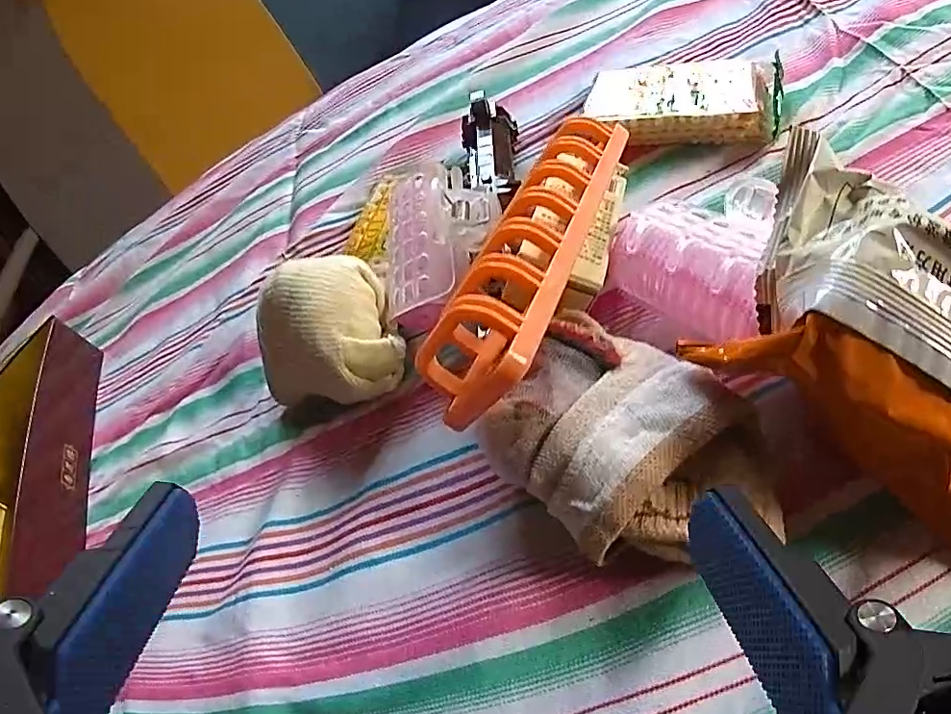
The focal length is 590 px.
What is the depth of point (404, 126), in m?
0.377
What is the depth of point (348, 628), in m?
0.187
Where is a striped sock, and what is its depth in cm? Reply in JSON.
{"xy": [618, 446], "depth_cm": 14.5}
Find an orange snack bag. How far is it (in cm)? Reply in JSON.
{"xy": [916, 389], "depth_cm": 10.1}
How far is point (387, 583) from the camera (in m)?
0.192
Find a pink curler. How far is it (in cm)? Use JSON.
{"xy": [695, 264], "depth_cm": 17.2}
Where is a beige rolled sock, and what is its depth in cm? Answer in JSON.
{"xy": [330, 331], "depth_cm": 22.4}
